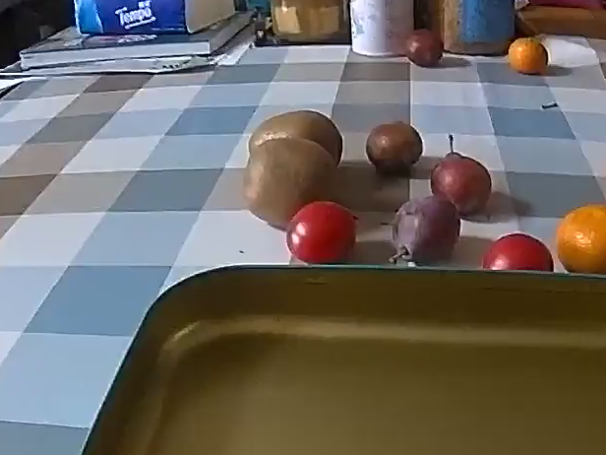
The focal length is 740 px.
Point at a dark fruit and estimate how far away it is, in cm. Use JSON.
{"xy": [428, 222], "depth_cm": 36.9}
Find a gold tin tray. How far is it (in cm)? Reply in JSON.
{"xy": [297, 449], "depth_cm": 28.3}
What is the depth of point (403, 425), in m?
0.29
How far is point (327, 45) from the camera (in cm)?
74.9
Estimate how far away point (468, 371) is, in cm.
30.9
